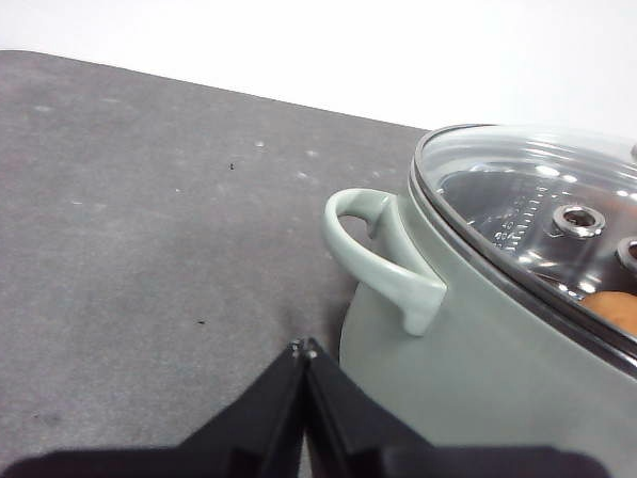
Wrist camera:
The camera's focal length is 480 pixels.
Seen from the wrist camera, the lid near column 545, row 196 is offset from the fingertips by 15.3 centimeters right.
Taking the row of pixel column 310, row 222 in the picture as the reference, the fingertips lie below it.
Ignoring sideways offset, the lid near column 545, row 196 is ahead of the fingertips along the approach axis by 18.6 centimeters.
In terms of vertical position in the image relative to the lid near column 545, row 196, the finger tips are further down.
